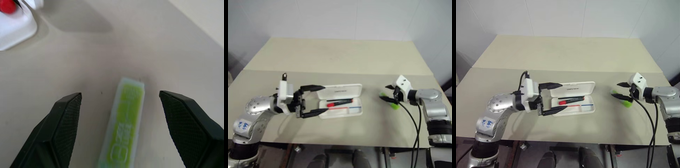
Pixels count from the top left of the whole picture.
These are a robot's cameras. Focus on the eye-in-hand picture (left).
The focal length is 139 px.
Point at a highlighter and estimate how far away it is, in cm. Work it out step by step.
Location: (124, 124)
Edge pixels: (108, 122), (139, 129)
Apparent span = √((139 − 108)² + (129 − 122)²) = 32 px
True span ≈ 2.5 cm
Depth = focal length × true span / apparent span = 139 × 2.5 / 32 = 10.9 cm
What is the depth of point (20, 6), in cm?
14.1
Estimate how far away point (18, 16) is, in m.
0.141
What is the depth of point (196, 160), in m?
0.062
